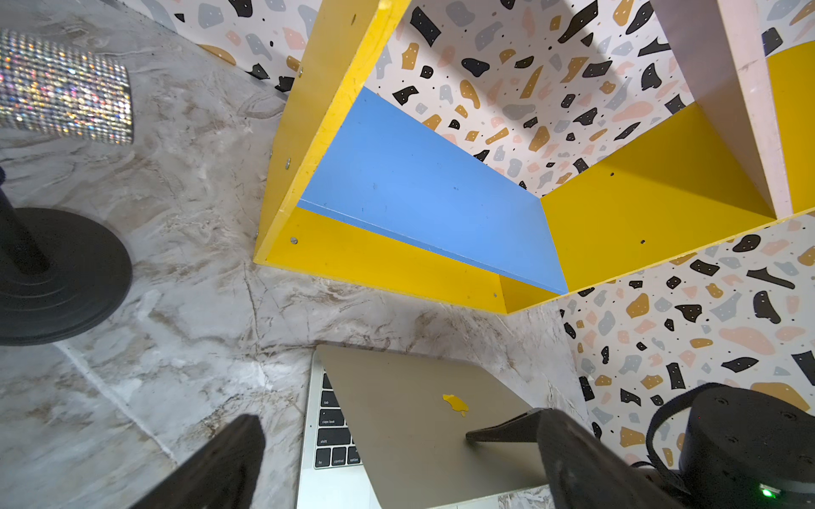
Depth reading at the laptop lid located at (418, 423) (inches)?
About 10.9 inches

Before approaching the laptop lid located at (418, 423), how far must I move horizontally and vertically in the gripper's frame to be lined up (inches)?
Right by 0.6 inches, then down by 6.5 inches

